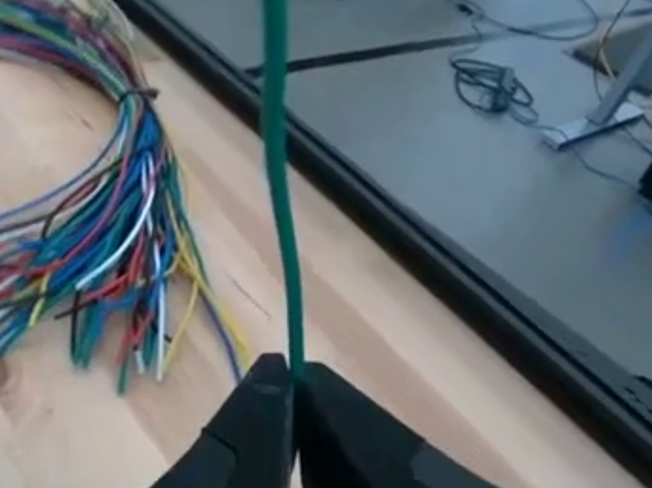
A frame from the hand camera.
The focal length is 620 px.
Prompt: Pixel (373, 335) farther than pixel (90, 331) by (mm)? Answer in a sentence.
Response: Pixel (373, 335) is farther from the camera than pixel (90, 331) by 63 millimeters.

